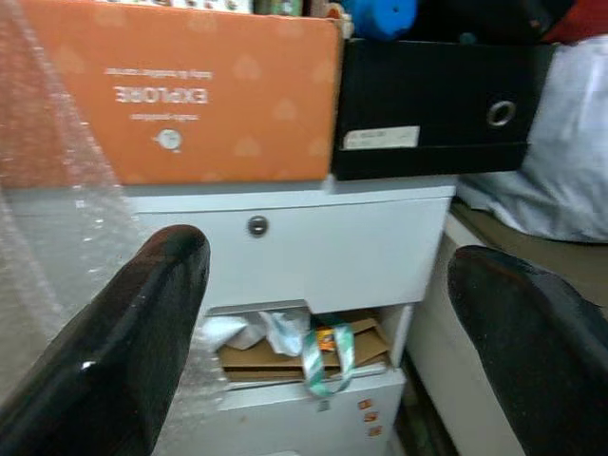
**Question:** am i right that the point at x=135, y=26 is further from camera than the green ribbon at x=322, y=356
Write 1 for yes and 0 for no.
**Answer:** 0

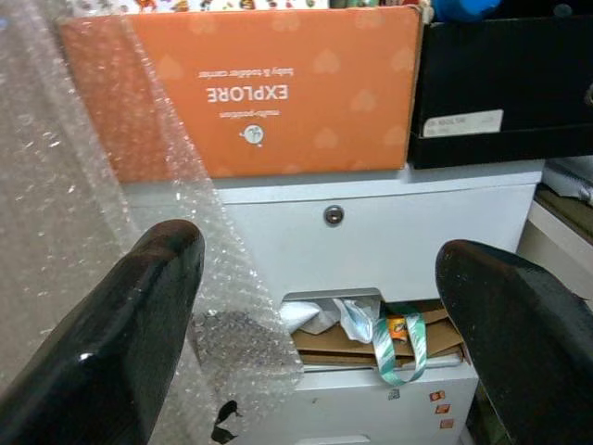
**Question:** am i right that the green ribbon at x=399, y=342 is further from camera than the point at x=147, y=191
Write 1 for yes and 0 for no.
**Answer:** 1

